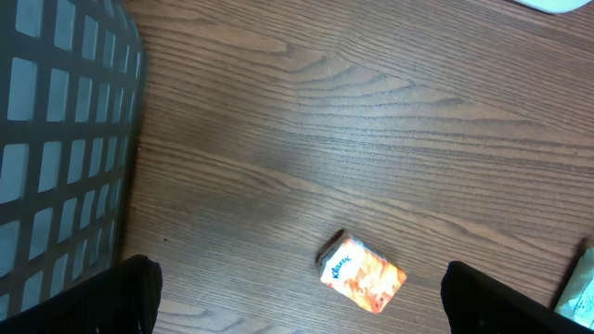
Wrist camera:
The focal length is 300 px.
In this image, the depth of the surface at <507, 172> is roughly 12.5 inches.
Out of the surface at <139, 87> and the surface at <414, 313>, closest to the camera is the surface at <139, 87>.
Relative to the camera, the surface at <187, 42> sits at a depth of 11.3 inches.
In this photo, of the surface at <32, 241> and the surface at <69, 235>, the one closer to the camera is the surface at <32, 241>.
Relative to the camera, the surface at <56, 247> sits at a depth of 7.0 inches.
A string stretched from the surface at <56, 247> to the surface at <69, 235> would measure 0.6 inches.
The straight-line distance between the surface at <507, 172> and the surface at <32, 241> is 15.6 inches.
